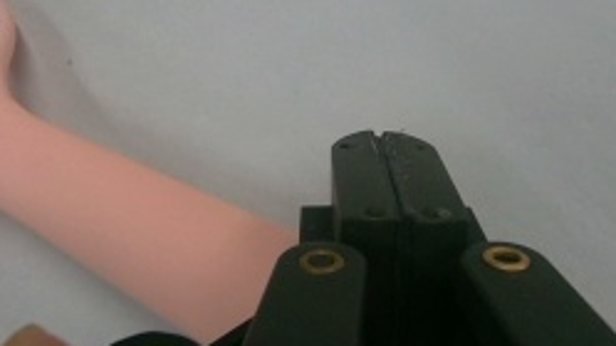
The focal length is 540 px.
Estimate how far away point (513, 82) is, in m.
0.139
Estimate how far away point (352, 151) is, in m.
0.104
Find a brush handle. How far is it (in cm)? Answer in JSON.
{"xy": [186, 250], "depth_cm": 10.1}
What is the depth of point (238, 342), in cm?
6.8
